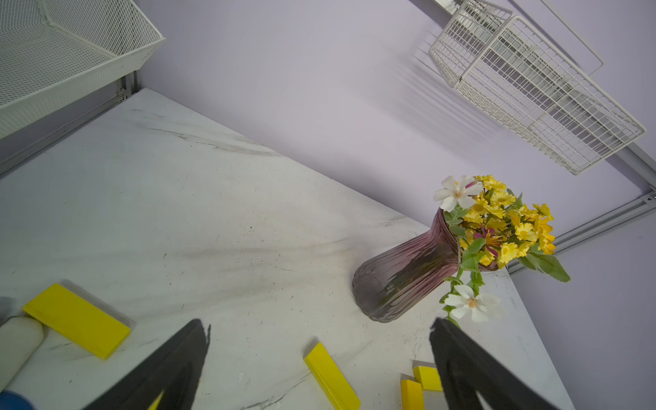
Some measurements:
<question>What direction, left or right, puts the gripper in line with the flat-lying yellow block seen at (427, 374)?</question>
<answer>right</answer>
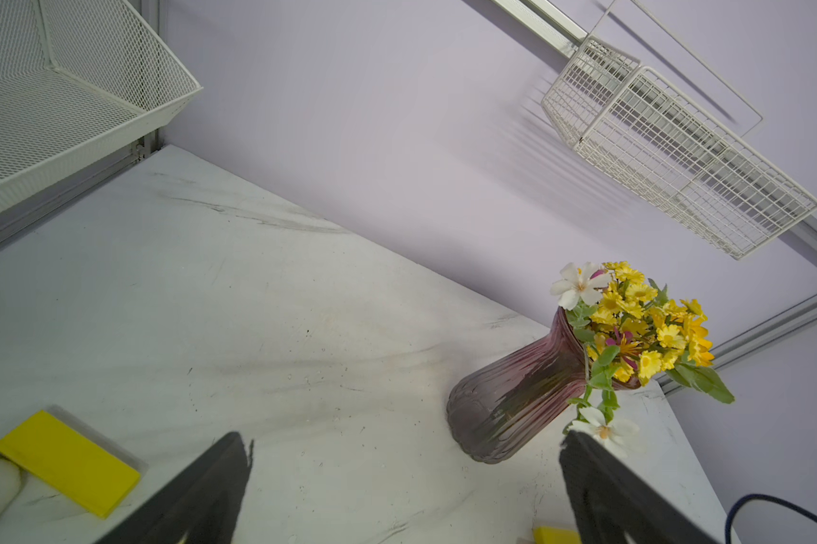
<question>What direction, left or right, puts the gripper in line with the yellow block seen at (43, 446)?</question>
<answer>left</answer>
